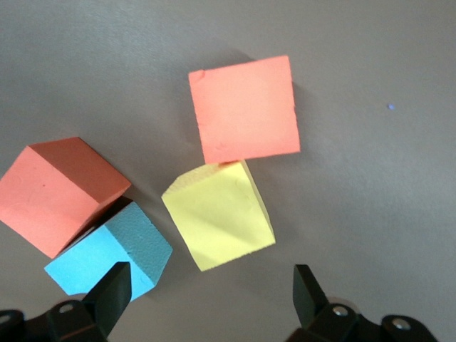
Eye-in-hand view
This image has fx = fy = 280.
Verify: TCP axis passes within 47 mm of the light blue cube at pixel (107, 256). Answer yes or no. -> no
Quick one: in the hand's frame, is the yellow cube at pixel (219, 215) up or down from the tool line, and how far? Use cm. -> up 3.2
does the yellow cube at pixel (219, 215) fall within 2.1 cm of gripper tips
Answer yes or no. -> no
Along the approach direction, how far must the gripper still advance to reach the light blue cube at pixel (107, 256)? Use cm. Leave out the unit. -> 3.5
